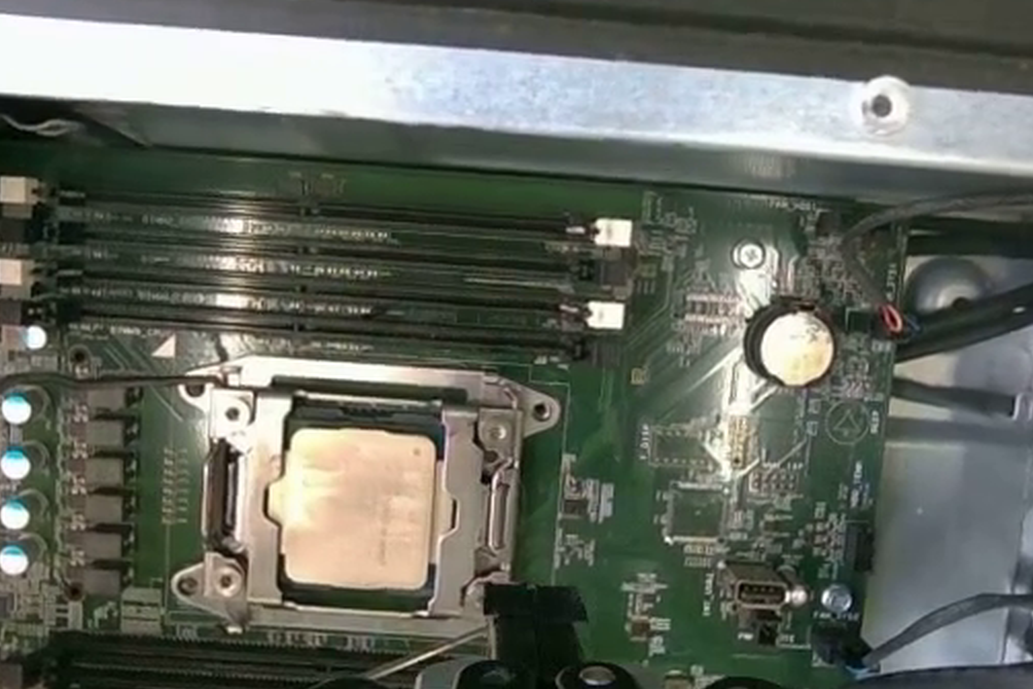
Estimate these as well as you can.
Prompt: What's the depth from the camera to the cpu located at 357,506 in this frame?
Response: It's roughly 21.8 cm from the lens.

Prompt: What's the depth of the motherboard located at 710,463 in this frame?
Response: It's roughly 22.8 cm from the lens.

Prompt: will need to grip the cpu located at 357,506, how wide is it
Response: Just about 4.5 cm.

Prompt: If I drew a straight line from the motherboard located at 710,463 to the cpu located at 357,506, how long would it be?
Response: Just about 9.9 cm.

